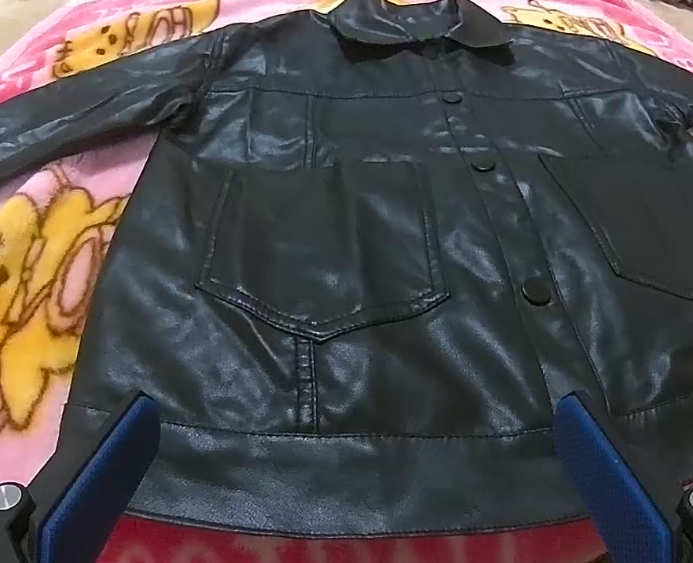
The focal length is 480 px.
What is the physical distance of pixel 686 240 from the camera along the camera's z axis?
0.257m

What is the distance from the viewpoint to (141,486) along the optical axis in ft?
0.550

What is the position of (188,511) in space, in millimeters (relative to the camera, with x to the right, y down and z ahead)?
(-60, 88, 163)

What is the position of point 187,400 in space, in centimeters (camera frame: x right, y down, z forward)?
(-6.7, 5.1, 19.4)

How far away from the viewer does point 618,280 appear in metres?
0.240

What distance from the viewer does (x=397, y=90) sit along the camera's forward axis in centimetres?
39.9

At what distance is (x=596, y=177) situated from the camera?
12.05 inches

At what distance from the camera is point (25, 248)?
270 millimetres

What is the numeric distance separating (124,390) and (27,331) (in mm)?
96

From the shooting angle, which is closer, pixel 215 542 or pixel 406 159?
pixel 215 542

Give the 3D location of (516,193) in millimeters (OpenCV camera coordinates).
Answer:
(108, -56, 293)

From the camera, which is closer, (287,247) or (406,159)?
(287,247)

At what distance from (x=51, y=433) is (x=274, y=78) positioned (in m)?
0.335

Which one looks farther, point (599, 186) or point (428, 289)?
point (599, 186)

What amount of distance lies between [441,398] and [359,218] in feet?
0.385

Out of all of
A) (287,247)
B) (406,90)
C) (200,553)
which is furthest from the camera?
(406,90)

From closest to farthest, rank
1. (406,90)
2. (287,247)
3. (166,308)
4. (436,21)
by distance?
(166,308)
(287,247)
(406,90)
(436,21)

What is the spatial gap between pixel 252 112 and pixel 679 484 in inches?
14.52

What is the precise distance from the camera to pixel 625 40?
0.541 metres

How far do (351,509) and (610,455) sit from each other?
110mm

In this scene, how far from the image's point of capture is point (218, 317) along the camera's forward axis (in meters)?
0.223

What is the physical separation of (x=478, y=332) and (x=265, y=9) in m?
0.514

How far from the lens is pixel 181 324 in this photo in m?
0.218
